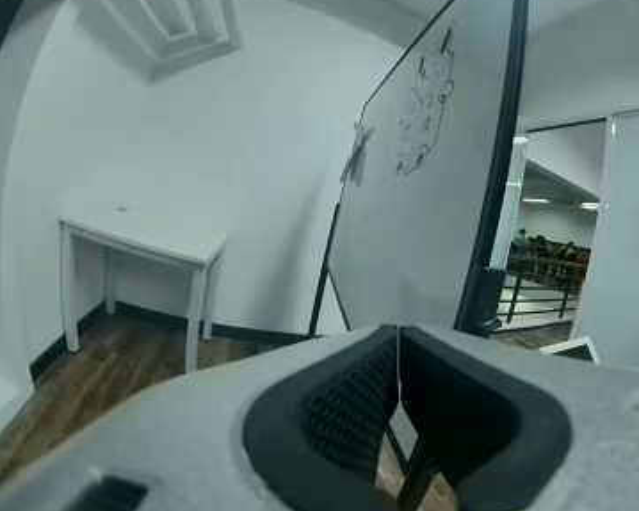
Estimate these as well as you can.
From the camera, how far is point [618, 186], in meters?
1.206
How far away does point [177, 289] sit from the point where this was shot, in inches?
78.8
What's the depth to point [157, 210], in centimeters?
183.6
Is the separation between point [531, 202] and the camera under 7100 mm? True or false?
true
